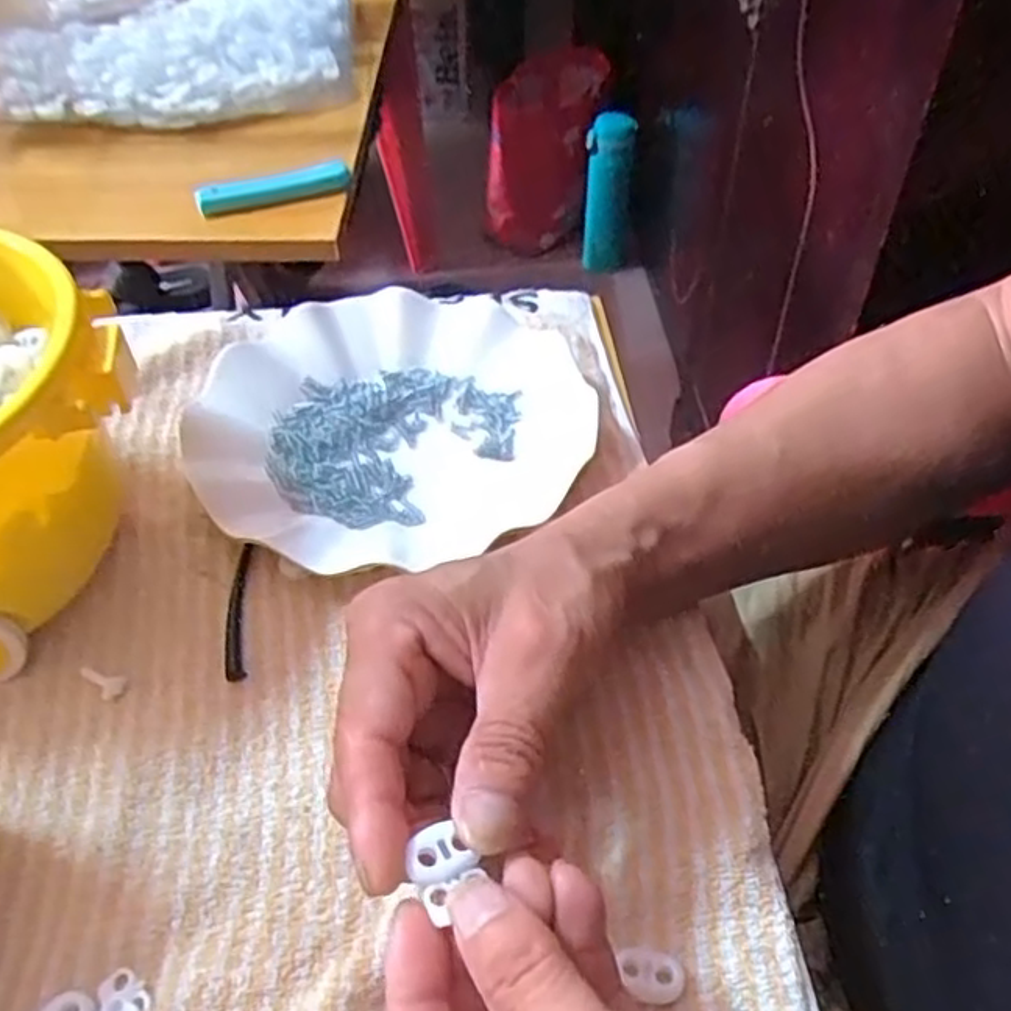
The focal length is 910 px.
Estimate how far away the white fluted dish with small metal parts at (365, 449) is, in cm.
42.8
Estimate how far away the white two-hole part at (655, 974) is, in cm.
27.7
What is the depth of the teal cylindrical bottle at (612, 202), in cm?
137.3
